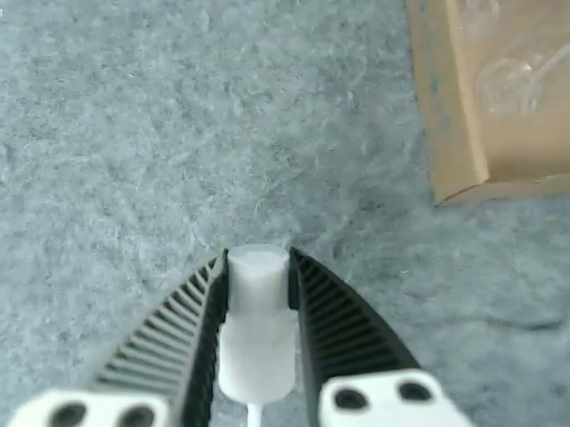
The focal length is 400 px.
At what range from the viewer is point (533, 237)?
208 mm

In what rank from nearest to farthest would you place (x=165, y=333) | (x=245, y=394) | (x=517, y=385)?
1. (x=165, y=333)
2. (x=245, y=394)
3. (x=517, y=385)

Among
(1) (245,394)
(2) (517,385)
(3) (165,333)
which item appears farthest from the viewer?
(2) (517,385)

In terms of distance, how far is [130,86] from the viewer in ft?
0.74

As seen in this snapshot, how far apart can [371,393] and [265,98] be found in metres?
0.18

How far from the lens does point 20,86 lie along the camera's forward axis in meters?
0.23

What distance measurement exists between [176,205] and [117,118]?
0.06 meters

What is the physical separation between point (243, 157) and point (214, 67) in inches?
2.19

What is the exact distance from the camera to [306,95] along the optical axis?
224 millimetres

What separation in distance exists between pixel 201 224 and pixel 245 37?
0.360 ft

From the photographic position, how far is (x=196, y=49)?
230 mm

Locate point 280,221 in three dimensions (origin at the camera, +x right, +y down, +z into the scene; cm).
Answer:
(-0.2, 0.2, 21.4)

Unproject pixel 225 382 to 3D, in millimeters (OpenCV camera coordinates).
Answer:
(-20, 57, 138)

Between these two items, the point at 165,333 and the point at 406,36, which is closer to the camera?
the point at 165,333

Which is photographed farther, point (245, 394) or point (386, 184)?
point (386, 184)

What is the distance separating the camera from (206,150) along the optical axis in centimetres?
22.0

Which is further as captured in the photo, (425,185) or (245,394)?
(425,185)

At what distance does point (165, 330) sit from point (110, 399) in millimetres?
24

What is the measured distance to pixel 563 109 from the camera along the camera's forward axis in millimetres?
216

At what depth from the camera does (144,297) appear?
0.692 ft

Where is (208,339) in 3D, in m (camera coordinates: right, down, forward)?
(-0.018, 0.030, 0.099)

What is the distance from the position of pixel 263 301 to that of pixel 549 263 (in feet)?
0.53

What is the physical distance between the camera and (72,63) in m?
0.23
